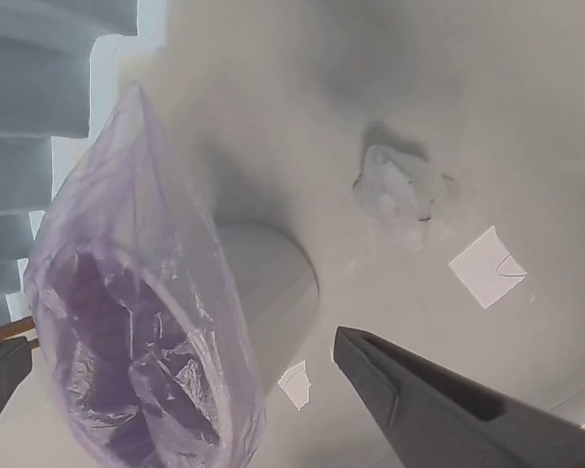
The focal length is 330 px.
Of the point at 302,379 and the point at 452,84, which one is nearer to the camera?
the point at 452,84

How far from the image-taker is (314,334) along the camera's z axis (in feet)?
1.409

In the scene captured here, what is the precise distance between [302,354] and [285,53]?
37.7 centimetres

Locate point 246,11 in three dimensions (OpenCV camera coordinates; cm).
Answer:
(-4.5, -28.0, 36.8)

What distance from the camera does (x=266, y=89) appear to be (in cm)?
38.6

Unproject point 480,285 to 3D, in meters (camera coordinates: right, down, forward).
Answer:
(0.197, 0.056, 0.347)

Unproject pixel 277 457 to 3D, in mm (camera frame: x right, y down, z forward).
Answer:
(-5, 363, 508)

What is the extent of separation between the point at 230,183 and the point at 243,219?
0.163 feet

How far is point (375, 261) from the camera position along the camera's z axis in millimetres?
384

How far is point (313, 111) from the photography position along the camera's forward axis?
37.3 cm

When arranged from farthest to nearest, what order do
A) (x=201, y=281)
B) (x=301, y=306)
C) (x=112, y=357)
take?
1. (x=301, y=306)
2. (x=112, y=357)
3. (x=201, y=281)

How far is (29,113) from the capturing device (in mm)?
373

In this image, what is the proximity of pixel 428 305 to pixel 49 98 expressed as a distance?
59.3cm

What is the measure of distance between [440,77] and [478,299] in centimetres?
22.6

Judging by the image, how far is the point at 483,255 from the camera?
1.115 feet

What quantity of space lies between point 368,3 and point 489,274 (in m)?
0.307

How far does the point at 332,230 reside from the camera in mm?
395

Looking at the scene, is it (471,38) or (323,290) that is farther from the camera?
(323,290)

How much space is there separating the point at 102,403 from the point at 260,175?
1.009 ft

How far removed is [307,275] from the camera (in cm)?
39.9

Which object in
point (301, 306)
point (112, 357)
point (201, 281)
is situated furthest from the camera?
point (301, 306)

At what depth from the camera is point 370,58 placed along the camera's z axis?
337 millimetres

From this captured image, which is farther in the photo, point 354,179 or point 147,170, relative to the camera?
point 354,179
